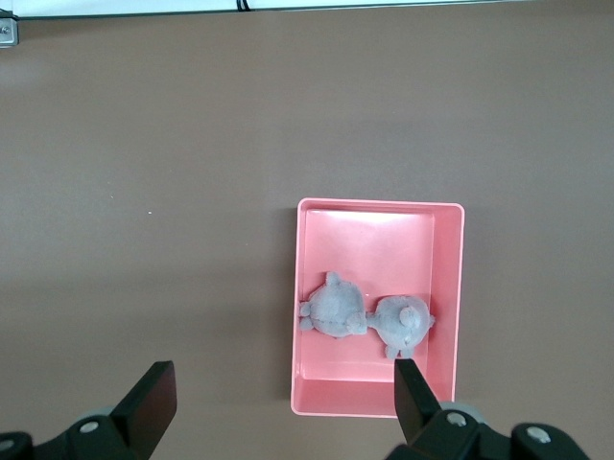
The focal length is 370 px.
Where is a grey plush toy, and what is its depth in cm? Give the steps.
Location: (333, 310)
Endpoints: (332, 272), (332, 335)
Size in pixels = 335 - 272 = 63 px
Actual size ~ 9.9 cm
Depth = focal length * actual size / size in pixels = 370 * 9.9 / 63 = 58.1 cm
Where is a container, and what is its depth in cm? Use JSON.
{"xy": [395, 248], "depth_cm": 63.4}
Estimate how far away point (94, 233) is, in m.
0.637
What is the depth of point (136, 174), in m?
0.633
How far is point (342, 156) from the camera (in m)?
0.628
